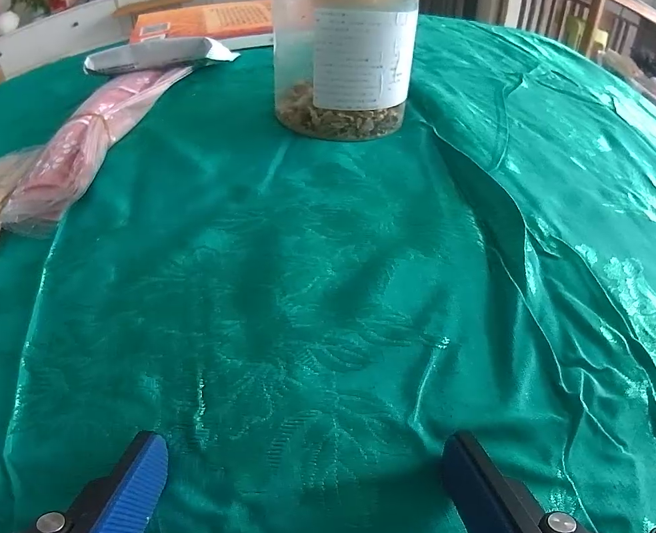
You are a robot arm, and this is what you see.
### What's the 3D distance point <449, 283> to the pink packet at pixel <93, 136>? In inches, please. Roughly is fine.
8 inches.

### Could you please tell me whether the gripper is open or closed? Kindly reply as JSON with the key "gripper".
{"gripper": "open"}

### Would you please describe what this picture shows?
The picture shows two gripper fingers over a wrinkled, shiny green cloth, with a labelled clear jar of brownish bits, a pink item in clear plastic, a silvery packet and an orange box towards the back.

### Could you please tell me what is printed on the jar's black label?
The jar's label is actually white, and its printing is too unclear to read, I'm afraid.

### What distance separates the pink packet at pixel <93, 136> from the camera? In inches, please. Roughly is fine.
8 inches.

